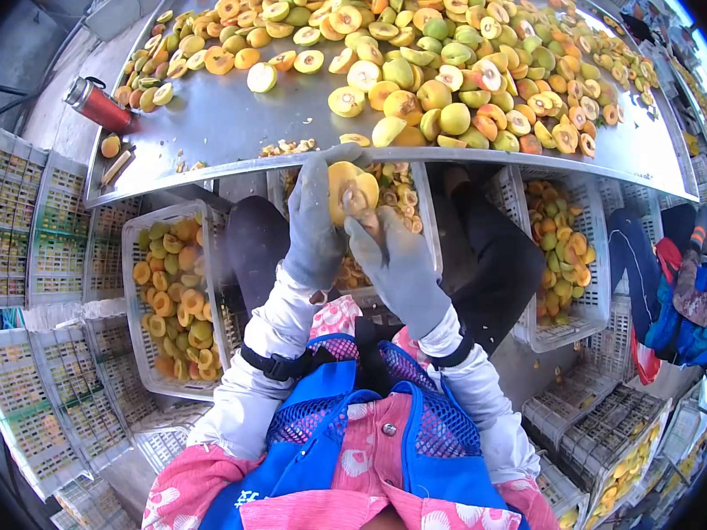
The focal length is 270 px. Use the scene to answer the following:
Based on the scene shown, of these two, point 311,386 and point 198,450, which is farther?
point 311,386

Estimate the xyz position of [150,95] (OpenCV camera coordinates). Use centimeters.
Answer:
(-52.4, -43.3, 44.7)

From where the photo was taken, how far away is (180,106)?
46.6cm

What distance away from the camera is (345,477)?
0.549 feet

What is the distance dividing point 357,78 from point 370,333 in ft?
1.487

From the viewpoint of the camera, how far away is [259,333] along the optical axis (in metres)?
0.292

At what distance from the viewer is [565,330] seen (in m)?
0.609

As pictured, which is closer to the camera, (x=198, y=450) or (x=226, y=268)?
(x=198, y=450)

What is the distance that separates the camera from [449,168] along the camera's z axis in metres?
0.727

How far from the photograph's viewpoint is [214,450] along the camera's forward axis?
0.192 metres

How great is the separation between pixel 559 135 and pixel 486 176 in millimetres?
346

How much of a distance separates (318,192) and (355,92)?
0.294 meters

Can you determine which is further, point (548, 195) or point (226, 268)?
point (548, 195)

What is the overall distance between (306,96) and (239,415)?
0.543m

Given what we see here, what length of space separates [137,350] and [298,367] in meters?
0.647

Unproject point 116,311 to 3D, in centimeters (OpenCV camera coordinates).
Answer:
(-110.9, 23.2, 90.2)

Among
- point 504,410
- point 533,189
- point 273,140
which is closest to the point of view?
point 504,410

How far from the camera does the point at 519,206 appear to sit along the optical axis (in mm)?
585

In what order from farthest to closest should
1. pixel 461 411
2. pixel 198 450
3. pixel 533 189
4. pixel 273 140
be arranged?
1. pixel 533 189
2. pixel 273 140
3. pixel 461 411
4. pixel 198 450

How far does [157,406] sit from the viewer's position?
86.3cm

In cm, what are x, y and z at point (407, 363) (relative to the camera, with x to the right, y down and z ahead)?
(8.5, 15.6, 40.5)

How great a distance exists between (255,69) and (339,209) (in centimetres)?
40.5

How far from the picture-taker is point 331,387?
280mm
